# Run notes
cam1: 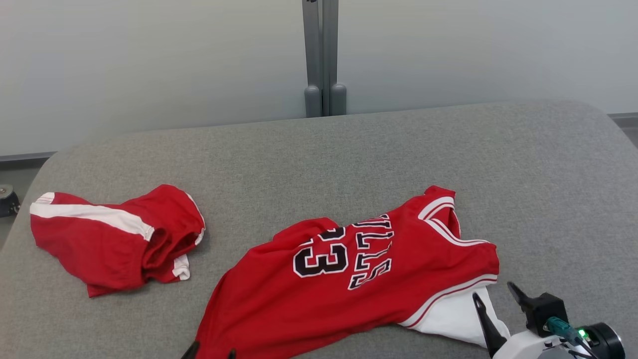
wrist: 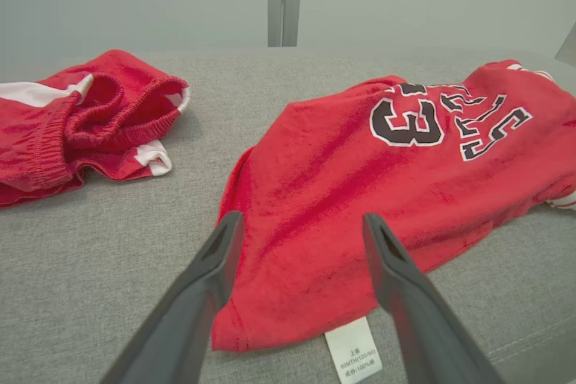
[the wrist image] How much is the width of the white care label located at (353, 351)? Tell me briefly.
Just about 26 mm.
